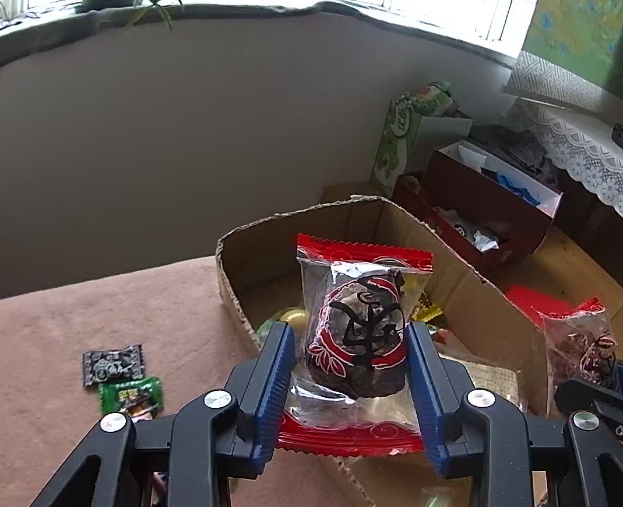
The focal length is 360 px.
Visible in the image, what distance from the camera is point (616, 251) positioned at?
0.991 metres

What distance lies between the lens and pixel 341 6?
0.603 meters

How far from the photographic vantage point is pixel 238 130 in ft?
2.304

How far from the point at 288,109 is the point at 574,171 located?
2.862ft

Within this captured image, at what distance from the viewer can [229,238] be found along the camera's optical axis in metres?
0.257

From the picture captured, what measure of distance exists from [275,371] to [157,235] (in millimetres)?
767

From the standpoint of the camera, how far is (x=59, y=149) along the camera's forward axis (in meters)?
0.535

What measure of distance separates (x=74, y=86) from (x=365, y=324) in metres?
0.651

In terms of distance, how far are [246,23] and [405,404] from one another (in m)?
0.664

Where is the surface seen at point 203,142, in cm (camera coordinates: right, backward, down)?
(-22.3, -68.4, -22.2)

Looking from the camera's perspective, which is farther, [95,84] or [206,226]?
[206,226]

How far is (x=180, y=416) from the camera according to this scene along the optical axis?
0.074 meters

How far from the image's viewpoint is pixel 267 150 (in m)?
0.766

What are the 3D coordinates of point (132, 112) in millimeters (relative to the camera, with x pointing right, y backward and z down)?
(-339, -569, -253)

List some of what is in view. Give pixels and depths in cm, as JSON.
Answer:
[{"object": "open cardboard box", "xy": [478, 294], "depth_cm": 26.0}]

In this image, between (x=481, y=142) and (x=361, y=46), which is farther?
(x=481, y=142)

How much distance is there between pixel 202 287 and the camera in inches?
11.69

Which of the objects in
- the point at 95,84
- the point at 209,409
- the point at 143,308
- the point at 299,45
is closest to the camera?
the point at 209,409
